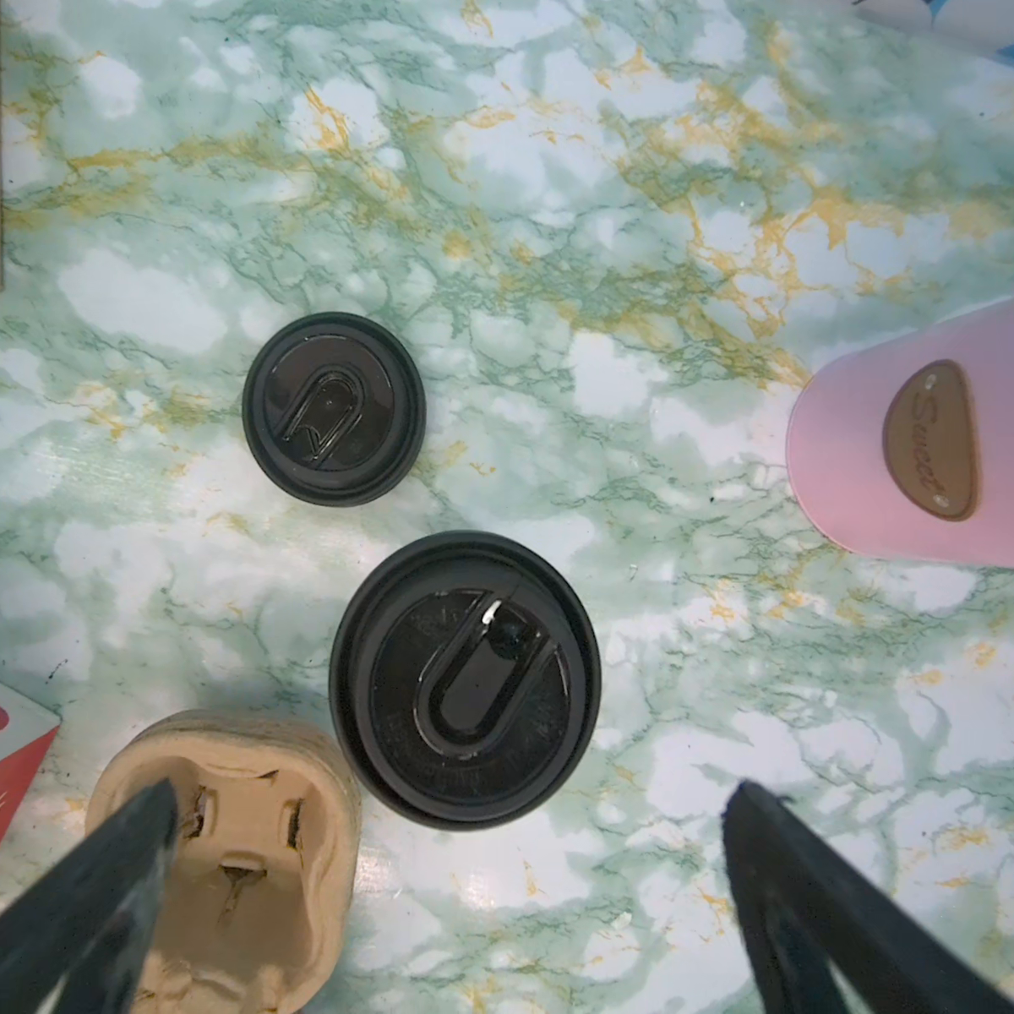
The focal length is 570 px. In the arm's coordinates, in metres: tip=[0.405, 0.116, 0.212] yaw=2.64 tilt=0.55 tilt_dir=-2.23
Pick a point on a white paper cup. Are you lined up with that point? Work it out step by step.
White paper cup: pixel (462, 678)
Spot straight below the gripper: (412, 697)
Gap right in the picture: about 0.015 m
Gap up in the picture: about 0.005 m
Picture right, in the arm's axes = (cos(yaw), sin(yaw)) = (cos(2.64), sin(2.64)) = (-0.877, 0.481)
Picture up, in the arm's axes = (-sin(yaw), cos(yaw)) = (-0.481, -0.877)
Move = gap right * picture right + gap up * picture up = 0.015 * (-0.877, 0.481) + 0.005 * (-0.481, -0.877) = (-0.016, 0.003) m
New position = tip + move = (0.405, 0.116) + (-0.016, 0.003) = (0.389, 0.119) m
Length of the move = sqrt((-0.016)^2 + 0.003^2) = 0.016 m
Lined up (within 0.02 m)? 0.016 < 0.02, so yes
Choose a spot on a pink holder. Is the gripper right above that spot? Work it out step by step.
Pink holder: pixel (994, 441)
Spot straight below the gripper: (412, 697)
Gap right in the picture: about 0.207 m
Gap up in the picture: about 0.077 m
Picture right, in the arm's axes = (cos(yaw), sin(yaw)) = (cos(2.64), sin(2.64)) = (-0.877, 0.481)
Picture up, in the arm's axes = (-sin(yaw), cos(yaw)) = (-0.481, -0.877)
Move = gap right * picture right + gap up * picture up = 0.207 * (-0.877, 0.481) + 0.077 * (-0.481, -0.877) = (-0.219, 0.032) m
New position = tip + move = (0.405, 0.116) + (-0.219, 0.032) = (0.186, 0.148) m
Length of the move = sqrt((-0.219)^2 + 0.032^2) = 0.221 m
Lined up (within 0.02 m)? 0.221 >= 0.02, so no
